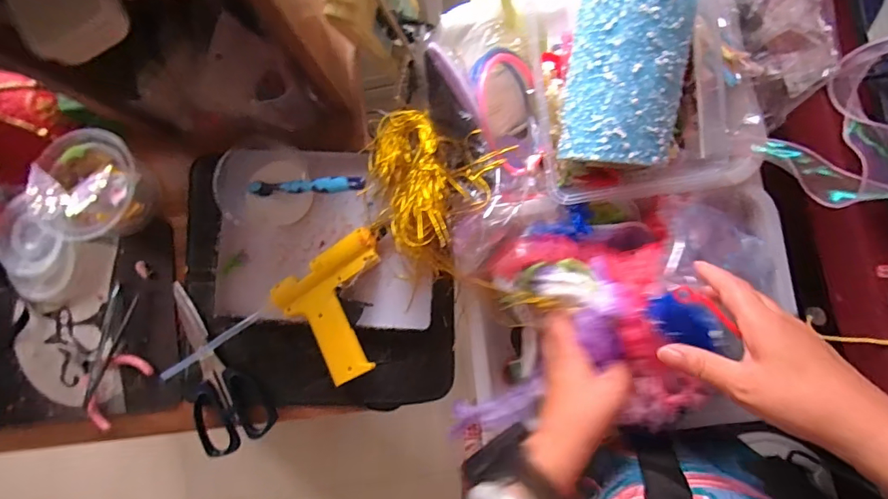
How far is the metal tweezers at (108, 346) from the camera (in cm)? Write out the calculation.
Opposite edges: (137, 286), (85, 409)
True size parallel to the image plane ≈ 14.7 cm
Size in the image = √((137 − 85)² + (409 − 286)²) = 134 px
Focal length ≈ 440 px
Depth = focal length × true size / size in the image = 440 × 14.7 / 134 = 48.3 cm
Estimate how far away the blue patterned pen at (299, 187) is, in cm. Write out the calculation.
Opposite edges: (248, 189), (365, 183)
True size parallel to the image plane ≈ 11.2 cm
Size in the image = √((365 − 248)² + (189 − 183)²) = 117 px
Depth = focal length × true size / size in the image = 440 × 11.2 / 117 = 42.1 cm
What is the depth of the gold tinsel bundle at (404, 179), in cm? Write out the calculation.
Opposite edges: (407, 109), (411, 248)
True size parallel to the image plane ≈ 13.7 cm
Size in the image = √((411 − 407)² + (248 − 109)²) = 139 px
Depth = focal length × true size / size in the image = 440 × 13.7 / 139 = 43.4 cm
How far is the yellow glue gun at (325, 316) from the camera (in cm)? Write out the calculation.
Opposite edges: (274, 307), (376, 233)
True size parallel to the image plane ≈ 12.8 cm
Size in the image = √((376 − 274)² + (307 − 233)²) = 126 px
Depth = focal length × true size / size in the image = 440 × 12.8 / 126 = 44.7 cm
